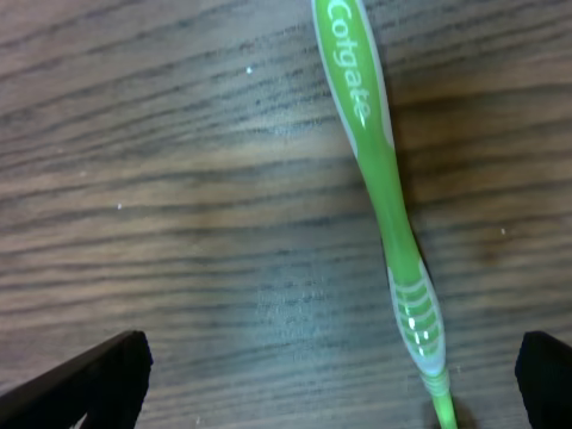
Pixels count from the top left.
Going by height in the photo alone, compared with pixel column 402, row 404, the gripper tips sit higher.
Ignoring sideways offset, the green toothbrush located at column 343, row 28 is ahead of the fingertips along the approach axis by 1.1 in.
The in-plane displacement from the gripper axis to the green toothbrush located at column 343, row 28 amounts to 0.1 in right and 2.9 in up.
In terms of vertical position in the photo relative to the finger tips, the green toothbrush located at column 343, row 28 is further up.
